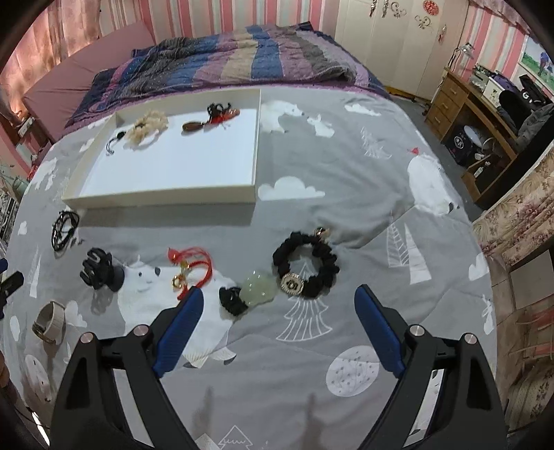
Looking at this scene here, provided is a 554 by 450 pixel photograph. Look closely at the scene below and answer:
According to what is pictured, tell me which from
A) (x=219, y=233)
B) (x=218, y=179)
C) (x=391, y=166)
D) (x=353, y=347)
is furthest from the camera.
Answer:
(x=391, y=166)

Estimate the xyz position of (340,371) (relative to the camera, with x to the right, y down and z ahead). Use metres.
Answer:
(0.061, 0.142, 0.168)

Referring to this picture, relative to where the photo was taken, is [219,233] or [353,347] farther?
[219,233]

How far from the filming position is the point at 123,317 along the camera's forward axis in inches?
6.99

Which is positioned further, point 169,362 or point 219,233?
point 219,233

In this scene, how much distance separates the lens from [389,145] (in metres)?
0.318

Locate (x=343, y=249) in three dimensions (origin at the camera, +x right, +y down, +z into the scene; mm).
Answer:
(74, 24, 230)

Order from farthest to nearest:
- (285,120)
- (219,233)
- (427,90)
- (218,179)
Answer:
(427,90) > (285,120) > (218,179) > (219,233)

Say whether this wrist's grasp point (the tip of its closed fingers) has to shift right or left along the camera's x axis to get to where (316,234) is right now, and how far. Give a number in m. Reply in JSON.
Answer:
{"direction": "right", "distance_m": 0.041}

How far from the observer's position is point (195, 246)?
0.223 m

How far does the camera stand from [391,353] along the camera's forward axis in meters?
0.065

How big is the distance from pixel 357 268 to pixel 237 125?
0.933 ft

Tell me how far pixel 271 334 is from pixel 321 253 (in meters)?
0.095

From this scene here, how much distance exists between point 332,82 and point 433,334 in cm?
114.9

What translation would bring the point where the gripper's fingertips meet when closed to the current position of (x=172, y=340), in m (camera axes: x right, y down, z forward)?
(-0.045, 0.011, -0.056)

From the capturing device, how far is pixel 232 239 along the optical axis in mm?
230

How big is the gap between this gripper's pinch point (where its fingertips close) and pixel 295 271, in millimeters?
89

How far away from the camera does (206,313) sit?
0.192 m

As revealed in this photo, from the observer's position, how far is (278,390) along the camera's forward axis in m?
0.159

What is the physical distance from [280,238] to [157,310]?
0.516 feet

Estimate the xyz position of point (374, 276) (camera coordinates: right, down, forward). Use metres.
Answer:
(0.108, 0.055, 0.216)

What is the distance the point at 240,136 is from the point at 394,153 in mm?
256

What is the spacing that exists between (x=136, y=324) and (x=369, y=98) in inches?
23.31

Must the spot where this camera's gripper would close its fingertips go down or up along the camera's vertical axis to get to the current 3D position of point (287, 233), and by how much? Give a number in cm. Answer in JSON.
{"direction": "up", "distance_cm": 2.9}

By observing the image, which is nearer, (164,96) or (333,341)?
(333,341)

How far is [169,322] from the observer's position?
7.8cm

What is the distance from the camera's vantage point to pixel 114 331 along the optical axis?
6.62 inches
